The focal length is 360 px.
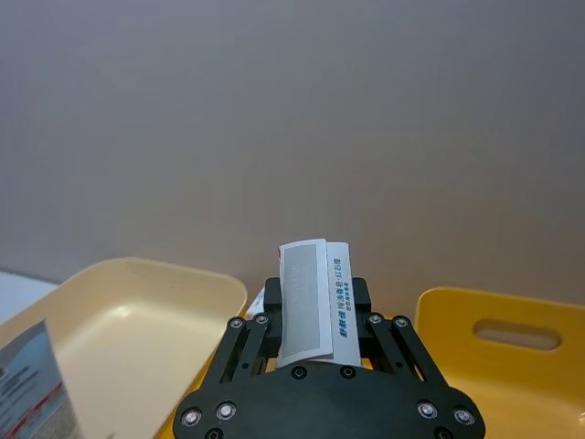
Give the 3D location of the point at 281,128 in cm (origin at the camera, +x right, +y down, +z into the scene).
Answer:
(-1.3, -9.0, 35.8)

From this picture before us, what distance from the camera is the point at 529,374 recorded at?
37.1 cm

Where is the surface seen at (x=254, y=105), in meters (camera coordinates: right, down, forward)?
(-0.039, -0.113, 0.357)

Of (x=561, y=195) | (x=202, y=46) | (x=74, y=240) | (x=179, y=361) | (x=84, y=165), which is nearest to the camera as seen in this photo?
(x=561, y=195)

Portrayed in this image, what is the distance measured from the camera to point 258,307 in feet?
1.206

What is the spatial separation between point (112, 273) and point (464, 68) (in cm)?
49.6

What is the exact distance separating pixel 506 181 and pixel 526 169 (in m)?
0.017

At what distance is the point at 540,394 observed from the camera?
37.3cm

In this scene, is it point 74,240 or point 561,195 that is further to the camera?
point 74,240

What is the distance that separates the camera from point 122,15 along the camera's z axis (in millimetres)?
360

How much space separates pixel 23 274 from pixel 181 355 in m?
0.391

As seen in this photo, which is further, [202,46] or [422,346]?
[202,46]

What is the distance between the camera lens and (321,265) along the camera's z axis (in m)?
0.162

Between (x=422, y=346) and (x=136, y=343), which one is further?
(x=136, y=343)

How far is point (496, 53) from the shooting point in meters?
0.272

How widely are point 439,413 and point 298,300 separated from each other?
0.067m

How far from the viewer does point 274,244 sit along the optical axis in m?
0.422

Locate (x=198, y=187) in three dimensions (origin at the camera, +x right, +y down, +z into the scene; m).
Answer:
(-0.112, -0.038, 0.423)

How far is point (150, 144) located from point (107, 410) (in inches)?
11.71

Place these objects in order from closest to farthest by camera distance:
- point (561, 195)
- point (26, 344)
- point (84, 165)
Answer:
point (26, 344), point (561, 195), point (84, 165)

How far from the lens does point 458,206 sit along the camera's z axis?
0.332m

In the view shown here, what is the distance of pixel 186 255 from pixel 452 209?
330 millimetres

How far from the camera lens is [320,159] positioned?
0.358 m
